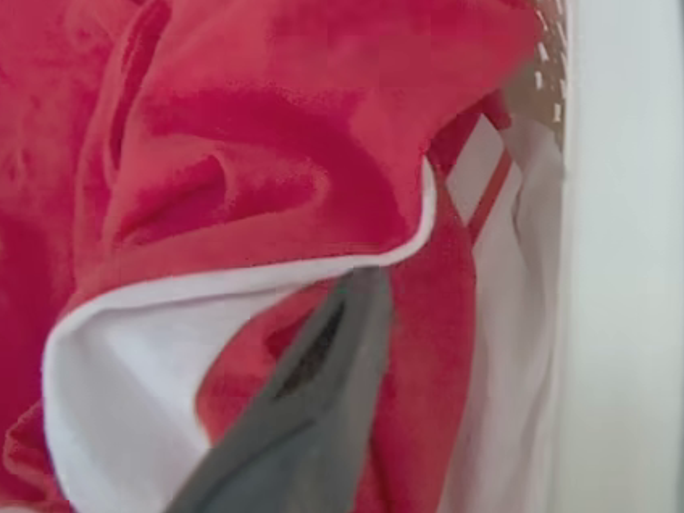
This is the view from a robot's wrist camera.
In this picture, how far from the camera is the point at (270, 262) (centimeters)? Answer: 13.9
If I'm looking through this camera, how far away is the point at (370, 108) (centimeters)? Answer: 14.5
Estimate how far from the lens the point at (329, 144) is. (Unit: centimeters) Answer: 14.7
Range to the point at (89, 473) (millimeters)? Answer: 147
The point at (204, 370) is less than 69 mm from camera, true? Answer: No
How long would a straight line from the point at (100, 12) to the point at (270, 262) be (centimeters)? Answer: 11.4
